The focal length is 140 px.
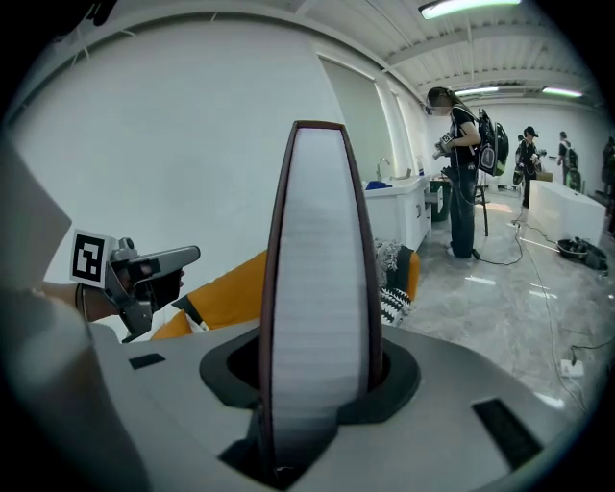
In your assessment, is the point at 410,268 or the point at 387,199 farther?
the point at 387,199

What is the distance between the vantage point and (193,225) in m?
0.630

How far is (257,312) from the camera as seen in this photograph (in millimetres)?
594

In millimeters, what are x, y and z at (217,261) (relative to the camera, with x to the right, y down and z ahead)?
(-505, 92, 723)

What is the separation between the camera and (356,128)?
138.9cm

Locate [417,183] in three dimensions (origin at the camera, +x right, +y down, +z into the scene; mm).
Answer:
(879, -504, 962)

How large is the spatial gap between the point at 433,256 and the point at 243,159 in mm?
1872

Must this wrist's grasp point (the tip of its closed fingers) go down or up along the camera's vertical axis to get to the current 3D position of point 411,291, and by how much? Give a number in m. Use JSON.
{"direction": "down", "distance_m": 0.178}

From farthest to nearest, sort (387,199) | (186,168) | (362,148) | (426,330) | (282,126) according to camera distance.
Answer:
(362,148), (387,199), (282,126), (426,330), (186,168)

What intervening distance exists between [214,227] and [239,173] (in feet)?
1.081

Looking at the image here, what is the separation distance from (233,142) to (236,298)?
835 mm

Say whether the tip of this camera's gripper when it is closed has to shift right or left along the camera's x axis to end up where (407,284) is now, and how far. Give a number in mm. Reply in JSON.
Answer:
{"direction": "right", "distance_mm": 484}

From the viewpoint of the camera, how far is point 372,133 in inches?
62.15

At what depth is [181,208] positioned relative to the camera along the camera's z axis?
58.2 cm

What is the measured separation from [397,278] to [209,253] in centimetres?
97.1

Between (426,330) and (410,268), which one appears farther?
(426,330)

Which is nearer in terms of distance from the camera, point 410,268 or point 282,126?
point 410,268

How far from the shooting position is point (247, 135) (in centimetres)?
70.1

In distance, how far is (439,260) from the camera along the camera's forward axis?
1160 millimetres

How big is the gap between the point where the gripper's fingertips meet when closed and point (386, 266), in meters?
0.656

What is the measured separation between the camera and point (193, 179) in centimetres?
59.3

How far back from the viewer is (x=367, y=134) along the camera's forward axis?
4.980 ft

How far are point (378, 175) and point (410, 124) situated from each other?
2419mm

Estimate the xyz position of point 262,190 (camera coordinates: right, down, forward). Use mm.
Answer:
(-275, -325, 813)

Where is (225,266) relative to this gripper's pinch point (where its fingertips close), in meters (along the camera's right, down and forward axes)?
(-0.465, 0.069, 0.643)

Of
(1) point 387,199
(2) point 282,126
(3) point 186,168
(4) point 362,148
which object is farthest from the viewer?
(4) point 362,148

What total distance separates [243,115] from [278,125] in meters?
0.231
